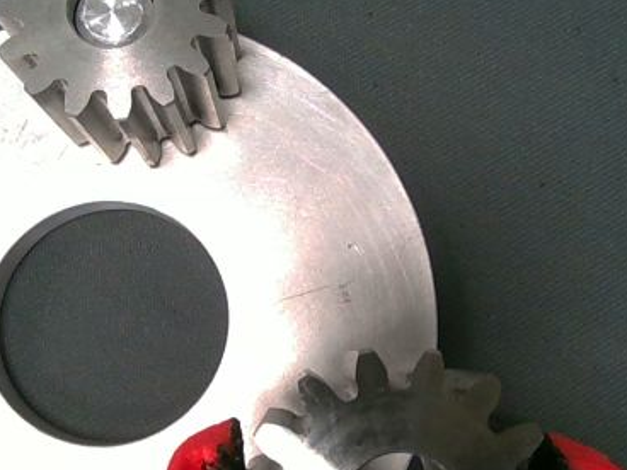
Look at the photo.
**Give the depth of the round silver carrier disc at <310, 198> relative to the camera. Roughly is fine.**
14 cm

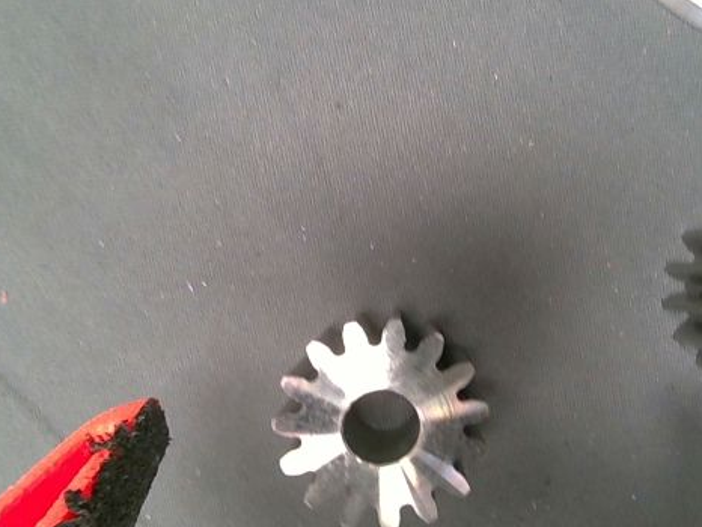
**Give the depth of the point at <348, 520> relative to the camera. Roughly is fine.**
12 cm

